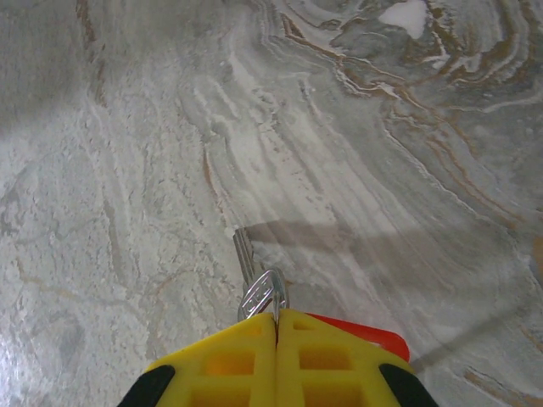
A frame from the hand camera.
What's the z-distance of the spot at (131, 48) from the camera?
Close to 19.5 centimetres.
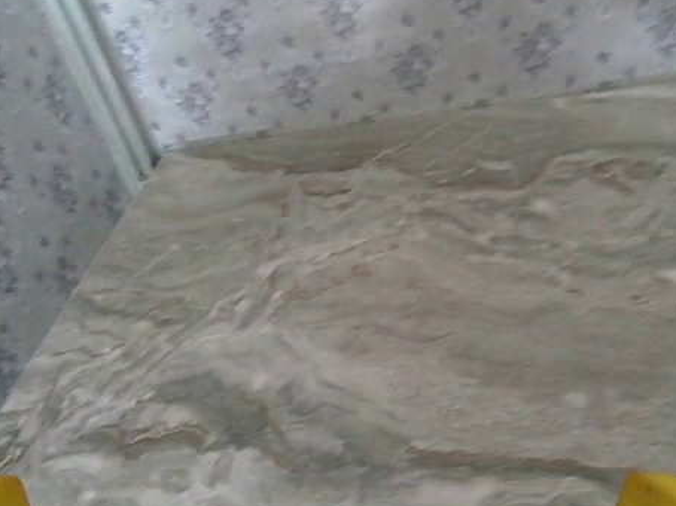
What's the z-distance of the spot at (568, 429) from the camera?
Close to 28.6 centimetres.
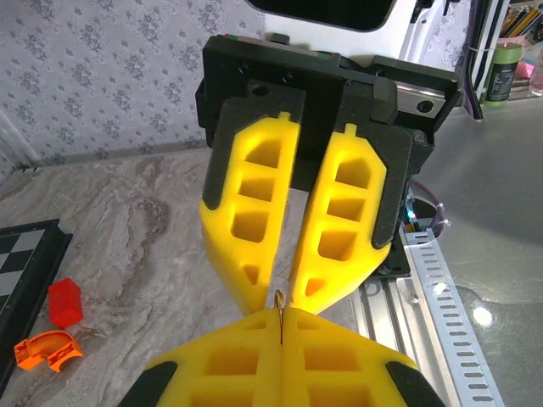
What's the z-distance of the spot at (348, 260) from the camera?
Close to 9.8 centimetres.
